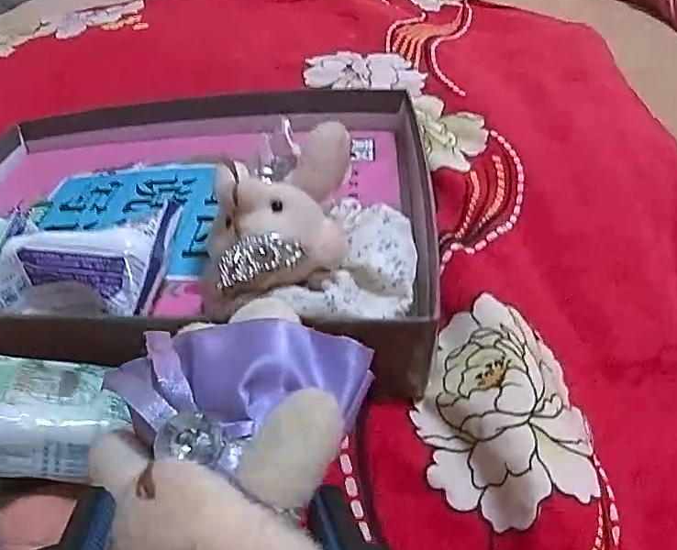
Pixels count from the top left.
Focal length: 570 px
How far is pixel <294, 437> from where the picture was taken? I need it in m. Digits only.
0.107
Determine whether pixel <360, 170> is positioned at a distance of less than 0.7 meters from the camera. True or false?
true
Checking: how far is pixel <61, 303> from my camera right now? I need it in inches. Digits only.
9.1
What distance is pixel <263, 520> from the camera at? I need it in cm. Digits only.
9.4
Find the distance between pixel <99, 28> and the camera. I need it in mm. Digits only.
596
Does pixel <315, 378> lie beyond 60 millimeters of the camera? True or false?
true
